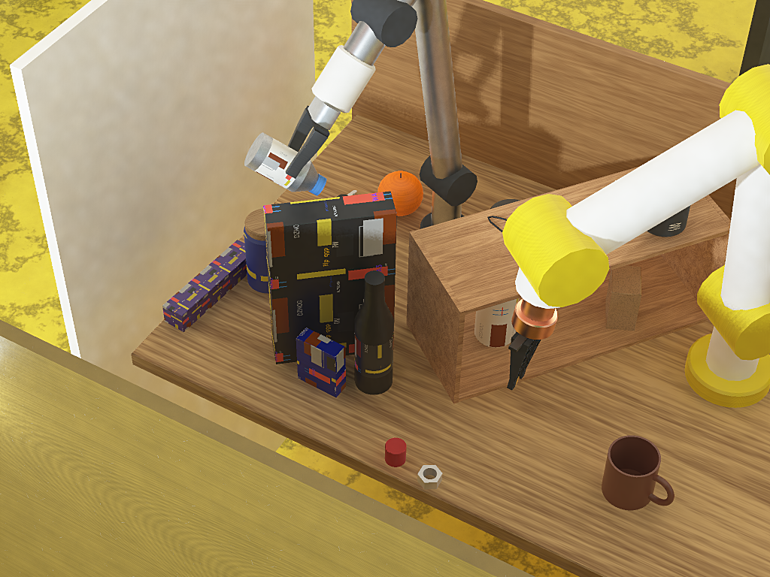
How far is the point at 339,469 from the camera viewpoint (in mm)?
3304

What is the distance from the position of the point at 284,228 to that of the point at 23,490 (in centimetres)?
52.1

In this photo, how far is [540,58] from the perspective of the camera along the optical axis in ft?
8.066

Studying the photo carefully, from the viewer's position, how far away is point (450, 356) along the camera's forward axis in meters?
2.231

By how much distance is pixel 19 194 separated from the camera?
12.906ft

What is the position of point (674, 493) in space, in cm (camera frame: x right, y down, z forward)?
(41.5, 29.5, 209.6)

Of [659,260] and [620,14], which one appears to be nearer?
[659,260]

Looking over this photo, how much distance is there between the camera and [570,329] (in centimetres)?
238.1

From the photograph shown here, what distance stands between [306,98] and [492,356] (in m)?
0.736

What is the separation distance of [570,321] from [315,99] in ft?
1.899

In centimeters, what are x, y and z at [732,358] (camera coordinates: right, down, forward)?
(53.3, 10.8, 223.9)

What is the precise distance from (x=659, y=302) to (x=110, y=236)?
2.982 feet

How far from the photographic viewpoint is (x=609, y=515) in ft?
7.006

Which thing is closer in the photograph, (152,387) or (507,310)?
(507,310)

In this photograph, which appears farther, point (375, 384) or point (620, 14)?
point (620, 14)

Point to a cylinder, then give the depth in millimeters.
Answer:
(395, 452), 2170 millimeters

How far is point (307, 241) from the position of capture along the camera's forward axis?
2.150m

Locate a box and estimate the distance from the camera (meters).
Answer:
(326, 265), 2.193 meters

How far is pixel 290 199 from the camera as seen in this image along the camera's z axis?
2605mm
